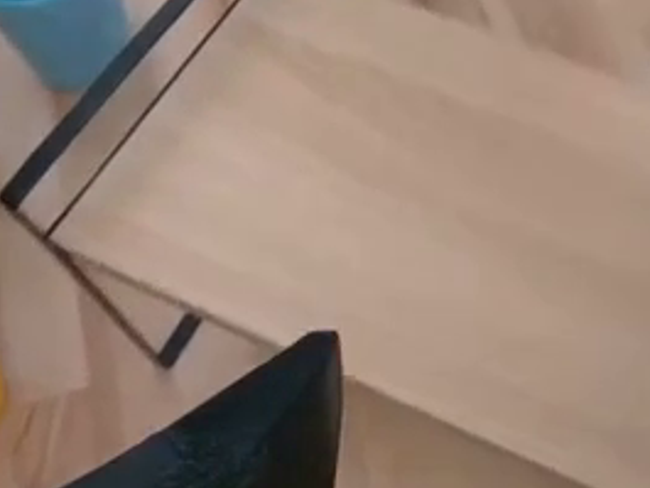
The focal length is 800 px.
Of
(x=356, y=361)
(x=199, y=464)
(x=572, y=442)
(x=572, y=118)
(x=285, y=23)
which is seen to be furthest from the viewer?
(x=285, y=23)

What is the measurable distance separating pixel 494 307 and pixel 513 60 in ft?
0.451

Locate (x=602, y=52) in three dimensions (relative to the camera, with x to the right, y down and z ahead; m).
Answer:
(0.209, -0.144, 0.573)

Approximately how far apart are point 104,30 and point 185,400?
25.6cm

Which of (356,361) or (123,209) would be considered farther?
(123,209)

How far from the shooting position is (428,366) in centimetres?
32.6

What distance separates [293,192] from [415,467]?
179mm

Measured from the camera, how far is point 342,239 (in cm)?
35.9

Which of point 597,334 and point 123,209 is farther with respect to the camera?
point 123,209

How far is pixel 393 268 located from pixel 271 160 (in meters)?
0.082

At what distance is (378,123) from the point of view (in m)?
0.386

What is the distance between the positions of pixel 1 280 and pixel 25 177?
0.685 feet

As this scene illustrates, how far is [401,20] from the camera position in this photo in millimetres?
415

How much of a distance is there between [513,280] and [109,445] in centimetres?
26.1

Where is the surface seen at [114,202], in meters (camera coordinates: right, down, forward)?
(-0.093, -0.019, 0.379)

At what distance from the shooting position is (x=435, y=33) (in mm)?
409

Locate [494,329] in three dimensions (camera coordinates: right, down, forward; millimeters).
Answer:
(72, 36, 330)

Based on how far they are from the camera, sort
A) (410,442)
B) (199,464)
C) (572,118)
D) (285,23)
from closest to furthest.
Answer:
(199,464), (572,118), (285,23), (410,442)

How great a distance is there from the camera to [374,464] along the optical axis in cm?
45.1

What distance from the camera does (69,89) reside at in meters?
0.596

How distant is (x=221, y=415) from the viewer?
80 millimetres

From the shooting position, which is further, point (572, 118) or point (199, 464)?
point (572, 118)

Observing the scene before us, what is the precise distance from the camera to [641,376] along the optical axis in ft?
1.026
